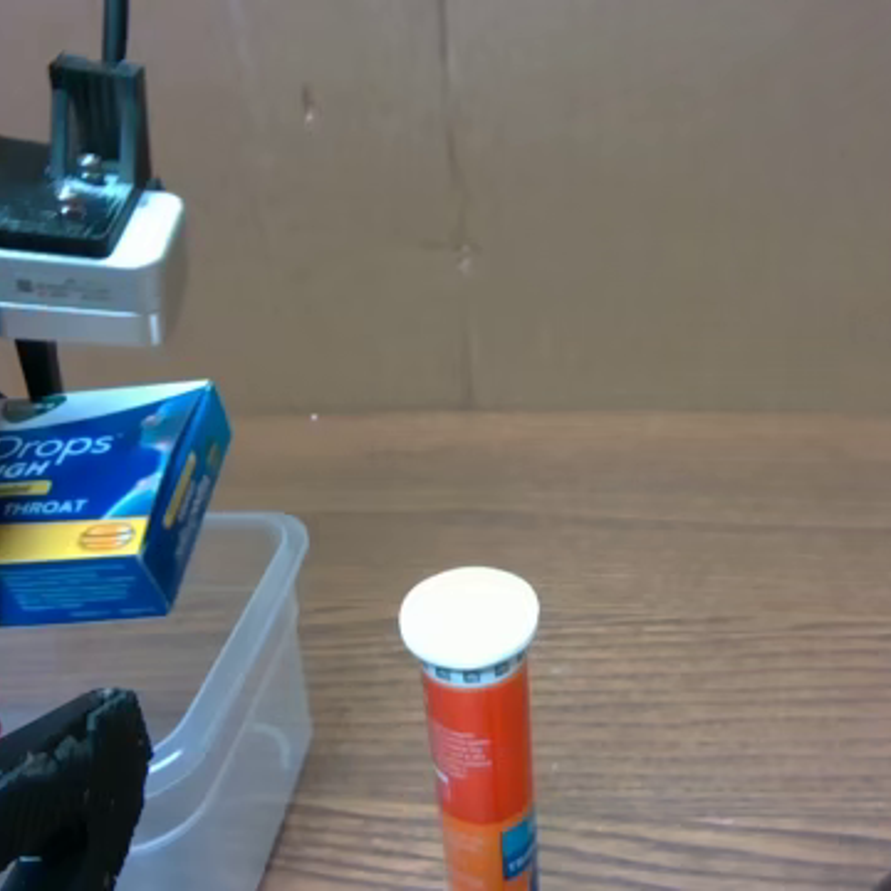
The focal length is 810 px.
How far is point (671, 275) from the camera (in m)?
0.58
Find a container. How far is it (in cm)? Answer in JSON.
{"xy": [243, 716], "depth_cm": 24.7}
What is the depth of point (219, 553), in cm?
31.6
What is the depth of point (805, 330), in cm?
58.9
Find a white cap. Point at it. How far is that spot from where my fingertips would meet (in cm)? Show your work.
Where the fingertips would meet: at (513, 737), depth ≈ 9.5 cm
White cap: at (469, 610), depth ≈ 19.9 cm
Ahead = object depth − fingertip depth = 19.9 − 9.5 = 10.4 cm
Right of the fingertips ≈ -1.1 cm
Down from the fingertips ≈ 0.7 cm
Straight-line distance = √(ahead² + right² + down²) = √(10.4² + (-1.1)² + 0.7²) = 10.5 cm
